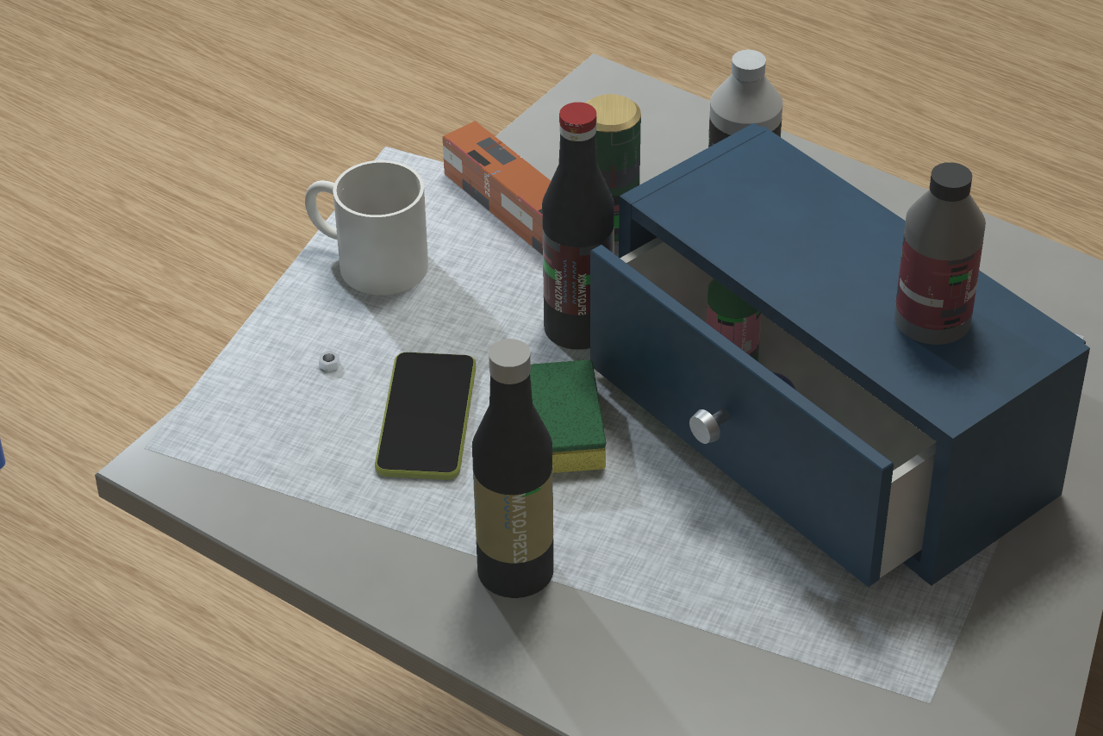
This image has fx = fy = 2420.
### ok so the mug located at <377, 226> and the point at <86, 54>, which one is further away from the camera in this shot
the point at <86, 54>

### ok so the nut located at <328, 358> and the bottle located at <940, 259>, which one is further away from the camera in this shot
the nut

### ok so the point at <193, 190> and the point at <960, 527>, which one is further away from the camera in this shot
the point at <193, 190>

